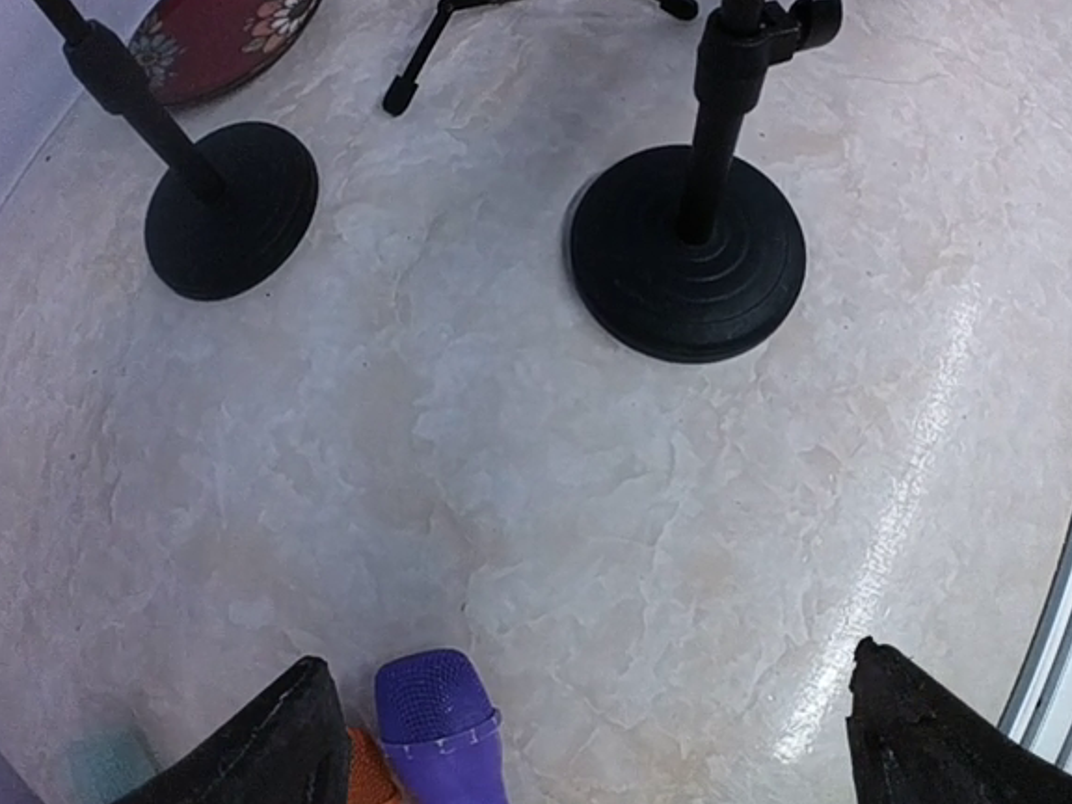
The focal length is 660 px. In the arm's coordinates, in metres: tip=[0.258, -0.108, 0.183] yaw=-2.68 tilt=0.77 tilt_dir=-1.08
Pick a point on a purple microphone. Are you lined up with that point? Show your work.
Purple microphone: at (440, 721)
Spot straight below the gripper: (607, 620)
Error right in the picture ≈ -0.061 m
Error up in the picture ≈ -0.035 m
Picture right, in the arm's axes = (cos(yaw), sin(yaw)) = (cos(-2.68), sin(-2.68)) = (-0.895, -0.445)
Picture up, in the arm's axes = (-sin(yaw), cos(yaw)) = (0.445, -0.895)
Move = error right * picture right + error up * picture up = -0.061 * (-0.895, -0.445) + (-0.035) * (0.445, -0.895) = (0.039, 0.058) m
Goal = tip + move = (0.258, -0.108) + (0.039, 0.058) = (0.297, -0.050) m
Length of the move = sqrt(0.039^2 + 0.058^2) = 0.070 m
Lined up (within 0.02 m)? 0.070 >= 0.02, so no
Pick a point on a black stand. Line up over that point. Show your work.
Black stand: at (237, 194)
Spot straight below the gripper: (607, 620)
Error right in the picture ≈ -0.193 m
Error up in the picture ≈ 0.209 m
Picture right, in the arm's axes = (cos(yaw), sin(yaw)) = (cos(-2.68), sin(-2.68)) = (-0.895, -0.445)
Picture up, in the arm's axes = (-sin(yaw), cos(yaw)) = (0.445, -0.895)
Move = error right * picture right + error up * picture up = -0.193 * (-0.895, -0.445) + 0.209 * (0.445, -0.895) = (0.266, -0.101) m
Goal = tip + move = (0.258, -0.108) + (0.266, -0.101) = (0.524, -0.209) m
Length of the move = sqrt(0.266^2 + (-0.101)^2) = 0.285 m
Lined up already (within 0.02 m)? 0.285 >= 0.02, so no
